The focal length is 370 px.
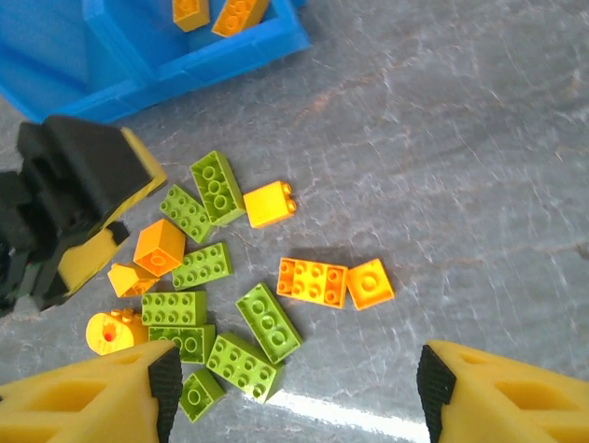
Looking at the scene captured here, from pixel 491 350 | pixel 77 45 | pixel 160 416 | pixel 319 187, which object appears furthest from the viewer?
pixel 77 45

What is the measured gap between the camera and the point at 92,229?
0.589 ft

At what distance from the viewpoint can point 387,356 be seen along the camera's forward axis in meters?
0.291

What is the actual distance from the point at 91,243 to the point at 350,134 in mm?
224

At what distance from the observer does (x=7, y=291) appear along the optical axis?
0.604 ft

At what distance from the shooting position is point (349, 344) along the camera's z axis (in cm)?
30.3

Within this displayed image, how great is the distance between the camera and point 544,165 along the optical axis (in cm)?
26.4

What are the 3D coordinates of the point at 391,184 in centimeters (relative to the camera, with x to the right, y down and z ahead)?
(8.1, -3.1, 30.3)

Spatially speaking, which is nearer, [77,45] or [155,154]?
[155,154]

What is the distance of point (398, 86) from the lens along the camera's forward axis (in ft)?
1.016

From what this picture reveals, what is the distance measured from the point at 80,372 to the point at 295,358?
266 millimetres

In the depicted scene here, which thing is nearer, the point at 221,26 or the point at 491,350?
the point at 491,350

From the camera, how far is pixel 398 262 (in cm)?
29.5

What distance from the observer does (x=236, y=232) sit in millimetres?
353

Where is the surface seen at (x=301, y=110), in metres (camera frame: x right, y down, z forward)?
(0.007, -0.104, 0.341)

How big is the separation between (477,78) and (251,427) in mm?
354

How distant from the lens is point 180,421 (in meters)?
0.356

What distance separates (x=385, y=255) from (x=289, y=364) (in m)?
0.128

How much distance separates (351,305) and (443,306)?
0.072 metres

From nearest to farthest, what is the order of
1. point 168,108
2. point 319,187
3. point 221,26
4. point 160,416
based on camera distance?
point 160,416 < point 319,187 < point 221,26 < point 168,108

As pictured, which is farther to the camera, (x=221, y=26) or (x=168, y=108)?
(x=168, y=108)

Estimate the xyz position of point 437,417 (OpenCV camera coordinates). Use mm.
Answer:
(33, 45, 83)

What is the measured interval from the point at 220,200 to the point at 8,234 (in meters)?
0.195
